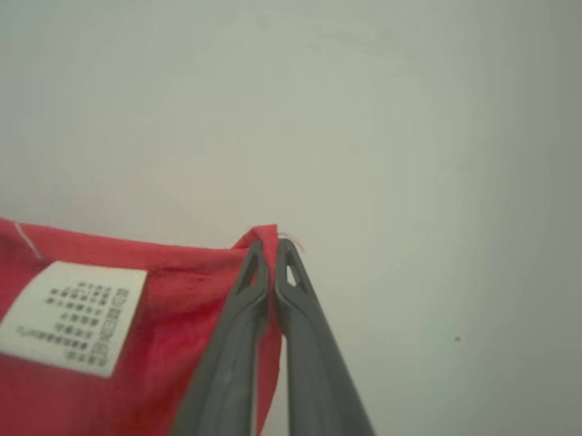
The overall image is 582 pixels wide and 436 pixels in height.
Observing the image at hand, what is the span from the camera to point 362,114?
321 mm

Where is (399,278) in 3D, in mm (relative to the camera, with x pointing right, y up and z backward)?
(113, -64, -310)

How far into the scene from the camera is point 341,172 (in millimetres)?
315

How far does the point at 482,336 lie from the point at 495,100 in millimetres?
253

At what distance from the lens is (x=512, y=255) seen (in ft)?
1.04

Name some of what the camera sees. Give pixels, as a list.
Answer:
- white rectangular printed label [67, 317]

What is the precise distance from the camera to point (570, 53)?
0.32 m

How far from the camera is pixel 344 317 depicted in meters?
0.30

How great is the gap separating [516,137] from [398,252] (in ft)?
0.58

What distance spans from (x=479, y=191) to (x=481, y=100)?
0.10 m

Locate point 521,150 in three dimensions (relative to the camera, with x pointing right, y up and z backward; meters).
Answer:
(0.245, 0.072, -0.321)

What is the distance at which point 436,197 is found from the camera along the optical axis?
32.0cm

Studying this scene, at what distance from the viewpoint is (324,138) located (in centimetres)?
31.6

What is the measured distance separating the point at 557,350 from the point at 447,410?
142mm

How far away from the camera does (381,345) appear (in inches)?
12.04
